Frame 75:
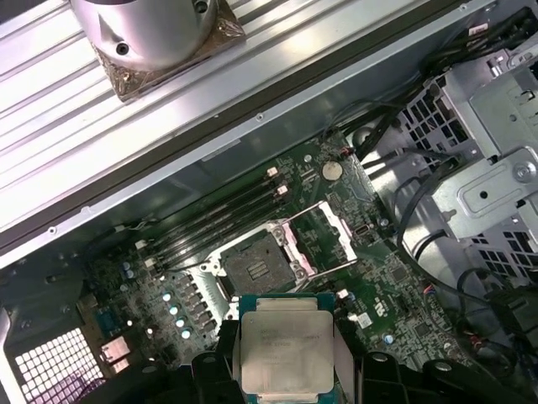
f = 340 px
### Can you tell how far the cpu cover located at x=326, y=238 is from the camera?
From where the picture was taken, the cpu cover located at x=326, y=238 is about 335 mm away.

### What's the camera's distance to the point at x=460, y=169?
The point at x=460, y=169 is at a depth of 262 mm.

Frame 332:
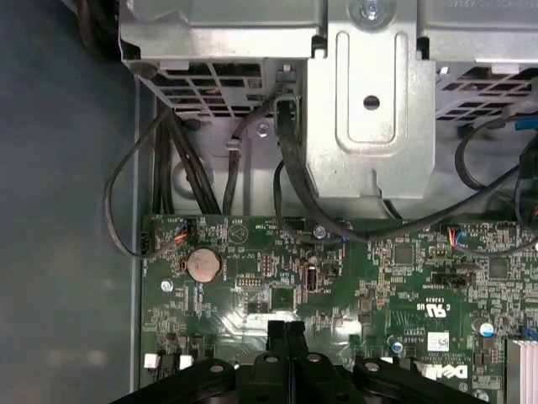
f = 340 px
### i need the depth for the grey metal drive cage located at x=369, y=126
From where the picture was taken, the grey metal drive cage located at x=369, y=126 is about 124 mm away.

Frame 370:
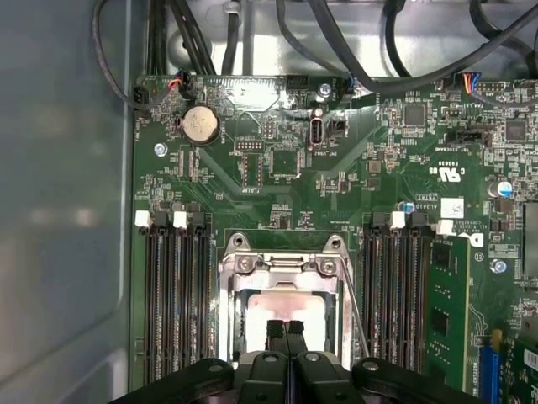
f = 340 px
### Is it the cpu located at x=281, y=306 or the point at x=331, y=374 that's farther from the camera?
Ranking the cpu located at x=281, y=306 and the point at x=331, y=374 by depth, the farther comes out as the cpu located at x=281, y=306.

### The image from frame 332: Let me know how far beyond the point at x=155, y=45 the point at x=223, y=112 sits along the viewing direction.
The distance from the camera to the point at x=223, y=112 exceeds that to the point at x=155, y=45 by 73 mm.

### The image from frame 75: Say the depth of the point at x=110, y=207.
Measured from the camera, the point at x=110, y=207 is 193 mm away.

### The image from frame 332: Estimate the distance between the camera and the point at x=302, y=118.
The point at x=302, y=118 appears at a camera distance of 132 mm.

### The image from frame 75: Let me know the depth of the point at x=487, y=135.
Looking through the camera, the point at x=487, y=135 is about 260 mm away.

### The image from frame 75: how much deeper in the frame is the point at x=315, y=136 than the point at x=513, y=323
The distance from the camera to the point at x=315, y=136 minus the distance to the point at x=513, y=323 comes out to 80 mm.

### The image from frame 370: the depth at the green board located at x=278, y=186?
The camera depth at the green board located at x=278, y=186 is 192 mm.

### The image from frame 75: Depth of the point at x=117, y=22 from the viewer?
The point at x=117, y=22 sits 304 mm from the camera.

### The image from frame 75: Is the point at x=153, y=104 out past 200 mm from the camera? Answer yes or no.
yes

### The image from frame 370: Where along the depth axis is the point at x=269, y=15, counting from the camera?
The estimated depth of the point at x=269, y=15 from the camera is 206 mm.

